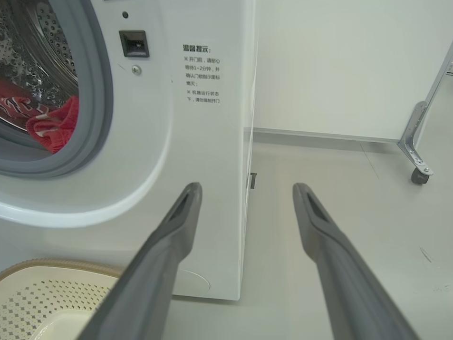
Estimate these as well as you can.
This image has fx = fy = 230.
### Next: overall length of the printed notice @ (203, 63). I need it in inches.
Roughly 1.8 inches.

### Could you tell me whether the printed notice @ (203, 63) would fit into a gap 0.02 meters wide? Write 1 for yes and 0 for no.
0

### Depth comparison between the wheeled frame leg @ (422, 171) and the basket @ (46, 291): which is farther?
The wheeled frame leg.

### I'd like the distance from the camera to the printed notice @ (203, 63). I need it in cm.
Roughly 17.7 centimeters.

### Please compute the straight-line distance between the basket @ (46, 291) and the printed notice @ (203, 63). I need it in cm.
Roughly 47.5 centimeters.

